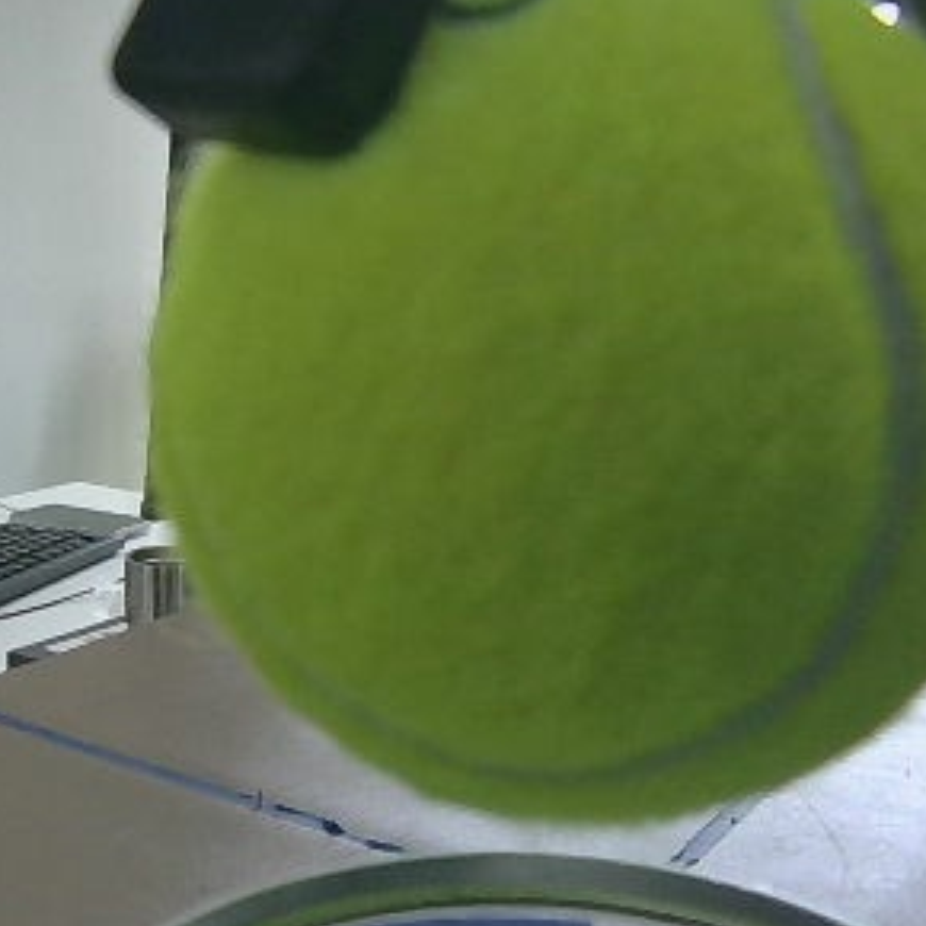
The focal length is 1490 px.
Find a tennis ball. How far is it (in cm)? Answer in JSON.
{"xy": [605, 410], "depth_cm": 14.4}
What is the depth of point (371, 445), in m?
0.152
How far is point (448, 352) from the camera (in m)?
0.147
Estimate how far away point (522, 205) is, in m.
0.144
